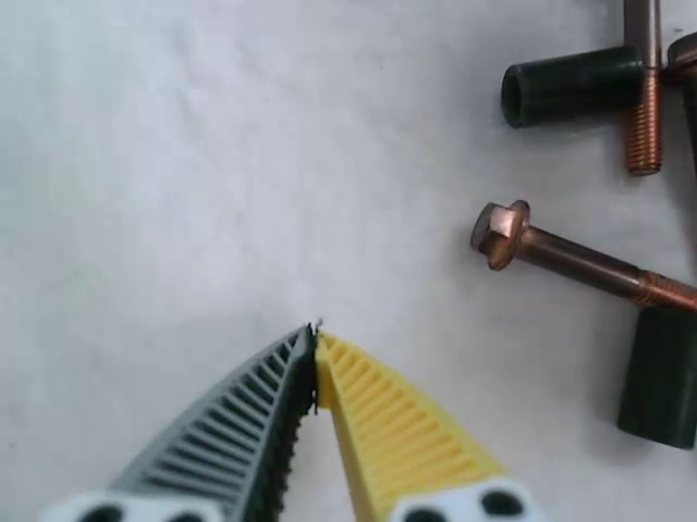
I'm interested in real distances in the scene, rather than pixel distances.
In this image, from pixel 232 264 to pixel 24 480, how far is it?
0.097 metres

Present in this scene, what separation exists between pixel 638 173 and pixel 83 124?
0.191m

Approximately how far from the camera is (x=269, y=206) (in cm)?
16.6

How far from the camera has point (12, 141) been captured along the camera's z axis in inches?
6.98

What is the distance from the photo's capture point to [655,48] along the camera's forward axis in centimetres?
15.7

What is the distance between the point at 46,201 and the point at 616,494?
21.1 cm

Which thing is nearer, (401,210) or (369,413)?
(369,413)

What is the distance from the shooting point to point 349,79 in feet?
0.568

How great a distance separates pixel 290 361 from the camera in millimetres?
119

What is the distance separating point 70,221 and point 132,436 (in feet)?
0.251

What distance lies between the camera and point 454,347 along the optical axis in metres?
0.159

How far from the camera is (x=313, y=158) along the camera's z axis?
0.168 m

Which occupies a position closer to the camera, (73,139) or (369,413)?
(369,413)

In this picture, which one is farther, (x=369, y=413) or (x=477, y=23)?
(x=477, y=23)

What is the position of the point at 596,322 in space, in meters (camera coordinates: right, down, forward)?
(0.078, 0.018, 0.156)

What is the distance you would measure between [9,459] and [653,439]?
0.200m

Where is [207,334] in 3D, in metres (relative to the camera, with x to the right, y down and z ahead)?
(-0.047, 0.023, 0.162)

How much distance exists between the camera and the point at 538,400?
0.155 m

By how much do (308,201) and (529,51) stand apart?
0.089 m

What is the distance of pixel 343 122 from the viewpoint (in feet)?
0.555

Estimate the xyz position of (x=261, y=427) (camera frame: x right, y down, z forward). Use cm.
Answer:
(-1.8, 3.3, 9.9)
